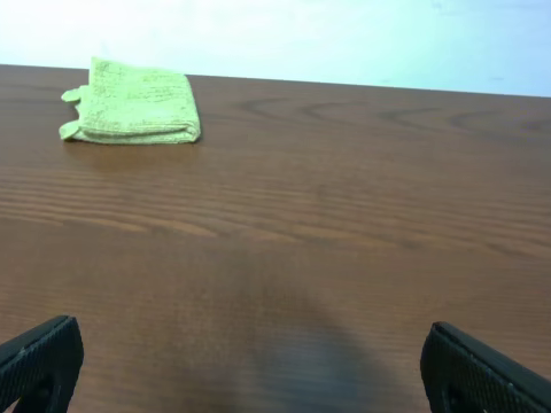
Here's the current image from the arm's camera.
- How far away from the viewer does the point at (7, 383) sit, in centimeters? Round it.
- 6cm
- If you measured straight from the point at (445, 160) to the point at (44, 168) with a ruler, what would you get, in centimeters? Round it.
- 45cm
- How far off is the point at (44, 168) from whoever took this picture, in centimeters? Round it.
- 37cm
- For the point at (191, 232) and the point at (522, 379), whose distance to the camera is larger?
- the point at (191, 232)
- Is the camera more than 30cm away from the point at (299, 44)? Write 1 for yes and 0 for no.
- 1
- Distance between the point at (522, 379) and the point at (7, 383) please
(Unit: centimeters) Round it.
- 9cm
